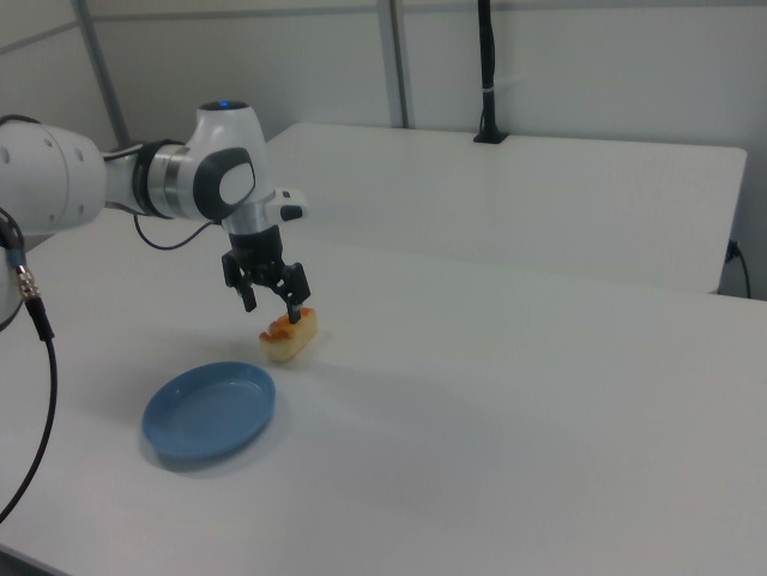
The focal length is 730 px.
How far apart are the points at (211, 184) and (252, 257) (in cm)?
17.8
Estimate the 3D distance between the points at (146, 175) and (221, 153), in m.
0.100
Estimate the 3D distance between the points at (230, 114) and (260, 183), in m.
0.107
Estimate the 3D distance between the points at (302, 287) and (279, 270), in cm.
4.4
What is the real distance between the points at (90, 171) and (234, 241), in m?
0.350
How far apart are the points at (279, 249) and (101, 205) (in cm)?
36.5
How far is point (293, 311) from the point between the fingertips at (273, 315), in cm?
5.5
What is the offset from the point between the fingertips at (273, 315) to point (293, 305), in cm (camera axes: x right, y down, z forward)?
3.7, -1.7, -4.9
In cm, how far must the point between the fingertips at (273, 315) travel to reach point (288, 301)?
6.8
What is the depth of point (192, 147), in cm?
93.4
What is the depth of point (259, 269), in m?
1.109
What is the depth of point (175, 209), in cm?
94.0
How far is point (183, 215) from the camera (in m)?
0.949
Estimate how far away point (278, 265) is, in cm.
109.8
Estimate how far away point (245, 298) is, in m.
1.168
